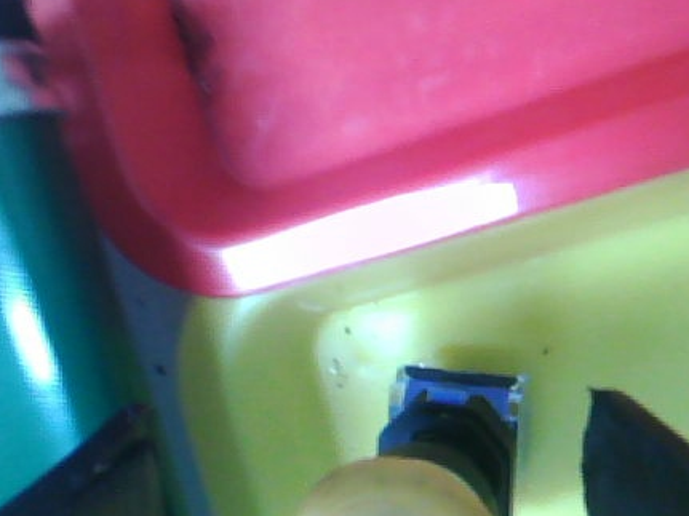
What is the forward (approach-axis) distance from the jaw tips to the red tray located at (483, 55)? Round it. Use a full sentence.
Along where the gripper points, the separation between its tips and the red tray is 9cm.
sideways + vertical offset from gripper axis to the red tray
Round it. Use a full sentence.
Lining the jaws up with the red tray requires a translation of 2cm to the right and 5cm up.
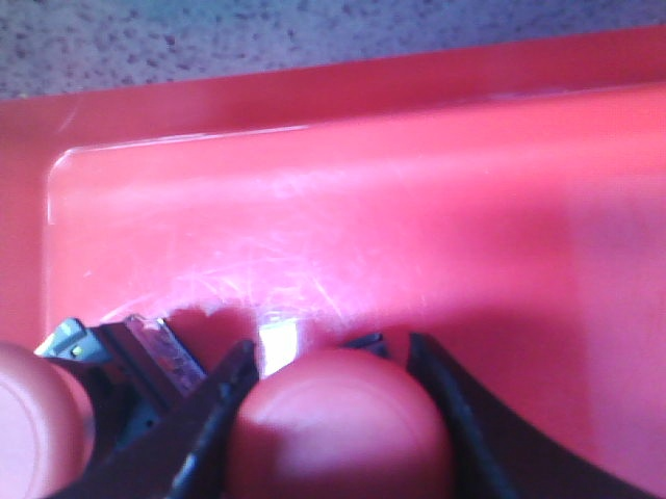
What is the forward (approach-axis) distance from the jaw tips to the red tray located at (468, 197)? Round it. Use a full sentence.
Along where the gripper points, the separation between its tips and the red tray is 6cm.
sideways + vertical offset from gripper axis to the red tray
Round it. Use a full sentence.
Lining the jaws up with the red tray requires a translation of 4cm to the right and 3cm up.
